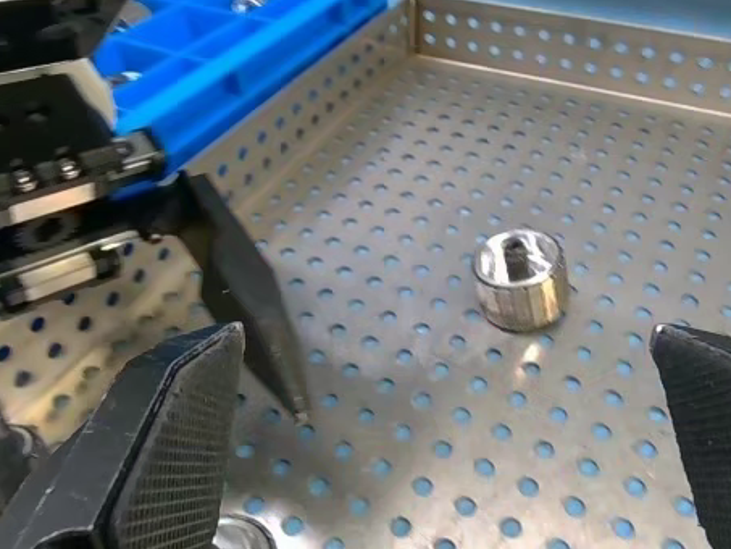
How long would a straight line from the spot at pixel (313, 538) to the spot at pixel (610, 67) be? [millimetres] about 307 millimeters
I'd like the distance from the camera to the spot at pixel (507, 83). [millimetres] about 383 millimeters
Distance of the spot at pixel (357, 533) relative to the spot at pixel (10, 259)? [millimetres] about 125 millimeters
